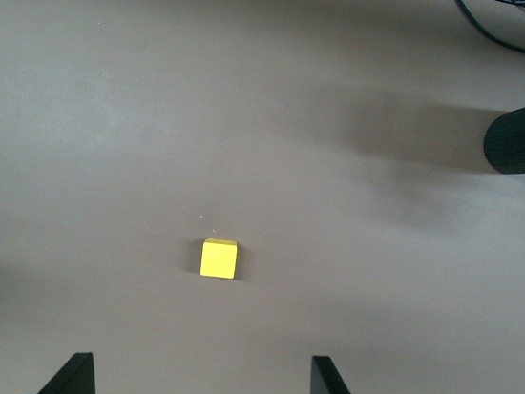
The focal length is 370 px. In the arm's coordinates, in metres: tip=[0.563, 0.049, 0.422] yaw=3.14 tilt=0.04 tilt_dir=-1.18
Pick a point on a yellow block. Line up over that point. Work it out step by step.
Yellow block: at (219, 262)
Spot straight below the gripper: (224, 252)
Error right in the picture ≈ -0.009 m
Error up in the picture ≈ -0.015 m
Picture right, in the arm's axes = (cos(yaw), sin(yaw)) = (cos(3.14), sin(3.14)) = (-1.000, 0.002)
Picture up, in the arm's axes = (-sin(yaw), cos(yaw)) = (-0.002, -1.000)
Move = error right × picture right + error up × picture up = -0.009 × (-1.000, 0.002) + (-0.015) × (-0.002, -1.000) = (0.009, 0.015) m
New position = tip + move = (0.563, 0.049) + (0.009, 0.015) = (0.572, 0.064) m
Length of the move = √(0.009² + 0.015²) = 0.017 m
Lined up already (within 0.02 m)? 0.017 < 0.02, so yes
